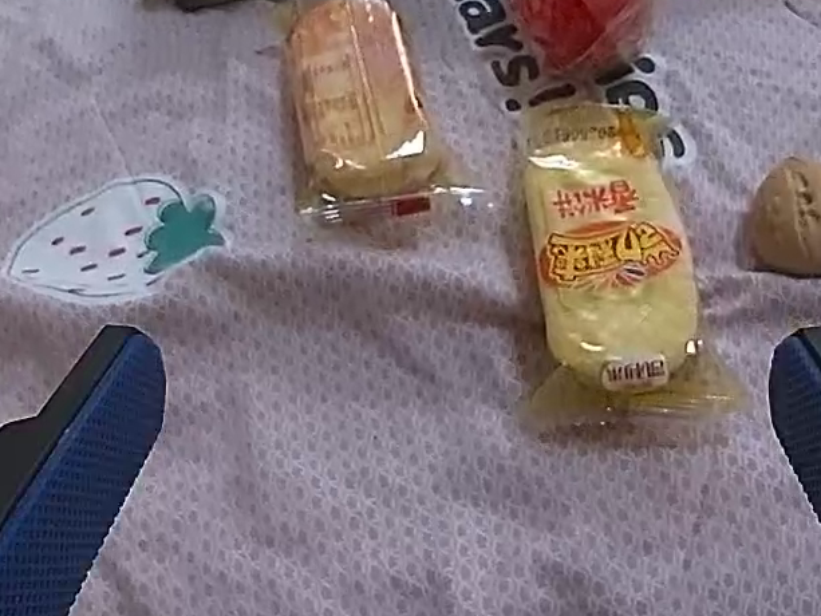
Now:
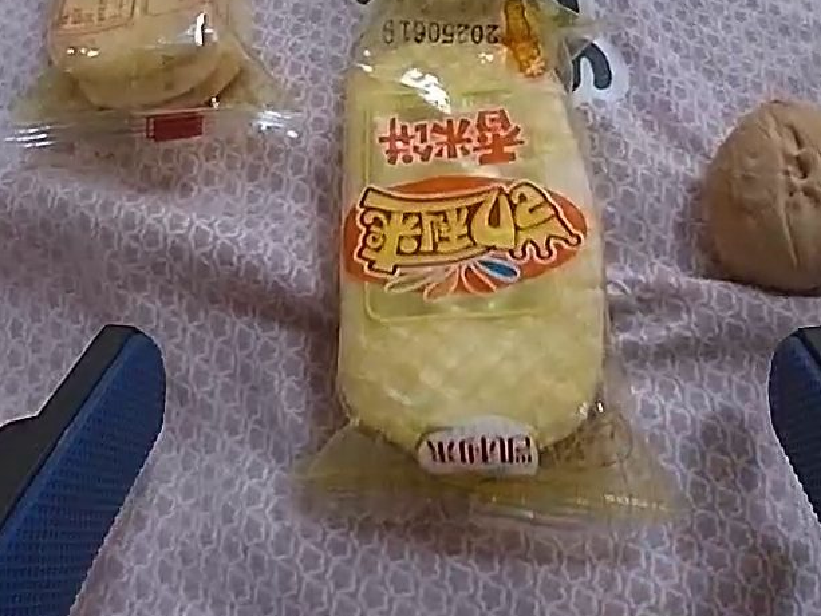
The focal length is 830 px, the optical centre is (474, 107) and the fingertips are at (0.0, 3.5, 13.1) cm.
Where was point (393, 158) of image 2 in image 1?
[562, 214]
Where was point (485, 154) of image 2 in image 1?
[617, 207]
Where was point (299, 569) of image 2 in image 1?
[527, 467]
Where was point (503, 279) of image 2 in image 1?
[637, 278]
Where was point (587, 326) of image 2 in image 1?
[687, 300]
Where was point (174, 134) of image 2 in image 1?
[410, 211]
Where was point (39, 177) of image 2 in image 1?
[318, 246]
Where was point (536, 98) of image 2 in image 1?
[642, 170]
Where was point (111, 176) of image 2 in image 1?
[362, 241]
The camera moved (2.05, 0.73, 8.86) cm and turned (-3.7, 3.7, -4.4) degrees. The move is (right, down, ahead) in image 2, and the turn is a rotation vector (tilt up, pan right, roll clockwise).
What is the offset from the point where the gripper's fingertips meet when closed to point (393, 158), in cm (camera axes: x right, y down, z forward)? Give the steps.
Match in image 1: (562, 214)
Lens distortion: small
Corrected for the turn = (562, 214) rotated by (3.7, -3.7, 4.4) degrees = (501, 164)
Shift in x = 501 - 393 = 108 px
Pixels from centre = 501 - 474 = 27 px
Depth = (focal length * move right - pixels from centre * move ahead) / shift = (830 * 2.05 - 27 * 8.86) / 108 = (1701.5 - 239.22) / 108 = 1462.28 / 108 = 13.5 cm
Right of the camera = (x - centre x) * depth / focal length = (393 - 474) * 13.5 / 830 = -1.3 cm
Down from the camera = (y - centre y) * depth / focal length = (158 - 107) * 13.5 / 830 = 0.8 cm
Offset = (right, down, depth) - fingertips = (-1.3, 0.8, 13.5) - (0.0, 3.5, 13.1) = (-1.3, -2.7, 0.4) cm
Is that point where the fingertips would close? no
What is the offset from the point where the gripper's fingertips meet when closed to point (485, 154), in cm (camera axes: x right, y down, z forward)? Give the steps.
Match in image 1: (617, 207)
Lens distortion: small
Corrected for the turn = (617, 207) rotated by (3.7, -3.7, 4.4) degrees = (556, 161)
Shift in x = 556 - 485 = 71 px
Pixels from centre = 556 - 474 = 82 px
Depth = (focal length * move right - pixels from centre * move ahead) / shift = (830 * 2.05 - 82 * 8.86) / 71 = (1701.5 - 726.52) / 71 = 974.98 / 71 = 13.7 cm
Right of the camera = (x - centre x) * depth / focal length = (485 - 474) * 13.7 / 830 = 0.2 cm
Down from the camera = (y - centre y) * depth / focal length = (154 - 107) * 13.7 / 830 = 0.8 cm
Offset = (right, down, depth) - fingertips = (0.2, 0.8, 13.7) - (0.0, 3.5, 13.1) = (0.2, -2.7, 0.6) cm
Is that point where the fingertips would close? no
